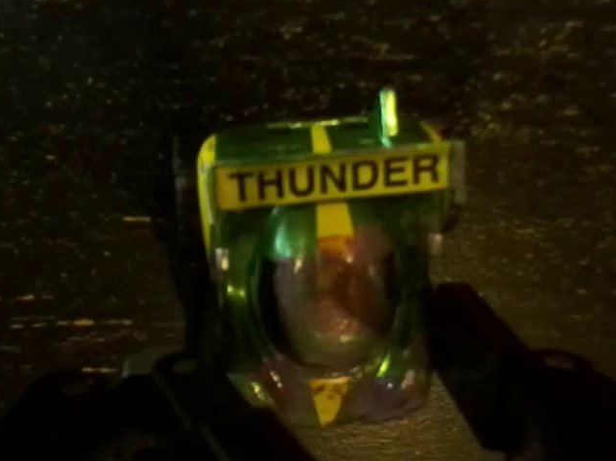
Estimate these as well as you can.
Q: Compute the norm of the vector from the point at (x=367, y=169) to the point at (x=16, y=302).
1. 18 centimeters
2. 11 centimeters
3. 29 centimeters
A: 2
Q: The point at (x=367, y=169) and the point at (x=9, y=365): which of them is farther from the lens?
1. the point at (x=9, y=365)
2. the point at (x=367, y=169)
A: 1
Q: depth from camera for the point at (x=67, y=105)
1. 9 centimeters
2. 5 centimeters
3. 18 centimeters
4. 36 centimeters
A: 3
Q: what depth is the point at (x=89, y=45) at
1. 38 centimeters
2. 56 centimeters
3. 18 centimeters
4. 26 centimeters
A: 3
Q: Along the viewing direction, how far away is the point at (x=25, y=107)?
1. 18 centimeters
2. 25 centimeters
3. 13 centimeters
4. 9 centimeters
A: 1
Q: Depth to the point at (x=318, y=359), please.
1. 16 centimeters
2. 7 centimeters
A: 1
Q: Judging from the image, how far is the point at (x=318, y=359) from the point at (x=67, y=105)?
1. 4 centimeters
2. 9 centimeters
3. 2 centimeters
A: 2
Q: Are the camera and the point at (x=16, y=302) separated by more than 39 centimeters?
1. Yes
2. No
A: 2
